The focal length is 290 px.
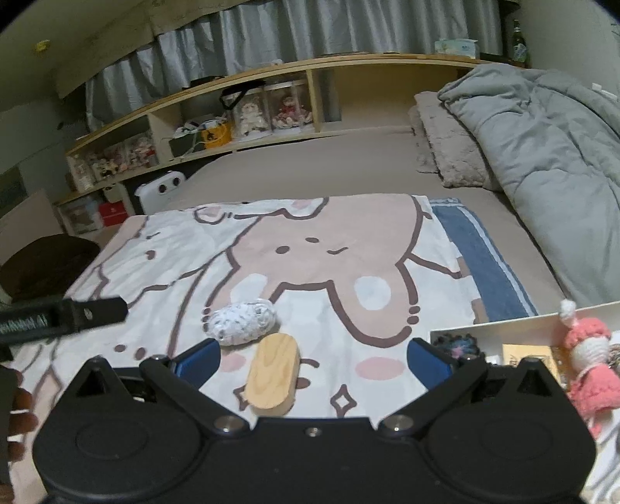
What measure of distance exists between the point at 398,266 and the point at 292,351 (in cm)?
18.8

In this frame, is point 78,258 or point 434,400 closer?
point 434,400

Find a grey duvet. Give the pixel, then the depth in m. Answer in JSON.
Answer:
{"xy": [543, 155], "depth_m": 0.401}

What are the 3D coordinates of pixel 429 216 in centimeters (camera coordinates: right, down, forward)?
(19.0, -9.0, 45.7)

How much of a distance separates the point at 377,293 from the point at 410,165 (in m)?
0.530

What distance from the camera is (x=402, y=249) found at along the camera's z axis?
1.330 ft

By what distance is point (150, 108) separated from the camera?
0.921 m

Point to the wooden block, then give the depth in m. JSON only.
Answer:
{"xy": [273, 370], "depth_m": 0.266}

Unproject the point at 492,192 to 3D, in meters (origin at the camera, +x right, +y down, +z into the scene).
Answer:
(0.421, -0.186, 0.586)

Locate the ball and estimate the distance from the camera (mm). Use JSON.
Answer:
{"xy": [240, 322], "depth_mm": 302}

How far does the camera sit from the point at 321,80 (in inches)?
41.21

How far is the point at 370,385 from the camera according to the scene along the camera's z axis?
0.841ft

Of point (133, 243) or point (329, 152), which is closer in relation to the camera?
point (133, 243)

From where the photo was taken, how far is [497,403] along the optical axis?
5.6 centimetres

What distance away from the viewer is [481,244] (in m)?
0.397

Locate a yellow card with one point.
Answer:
(529, 351)

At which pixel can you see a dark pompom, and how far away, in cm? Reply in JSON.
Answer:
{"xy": [457, 345], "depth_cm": 20.3}

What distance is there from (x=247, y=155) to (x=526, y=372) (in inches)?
40.99

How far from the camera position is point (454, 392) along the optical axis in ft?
0.215

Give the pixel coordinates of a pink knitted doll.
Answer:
[591, 368]

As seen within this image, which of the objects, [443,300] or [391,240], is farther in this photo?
[391,240]

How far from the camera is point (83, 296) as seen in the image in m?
0.406

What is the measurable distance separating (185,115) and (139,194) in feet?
1.708
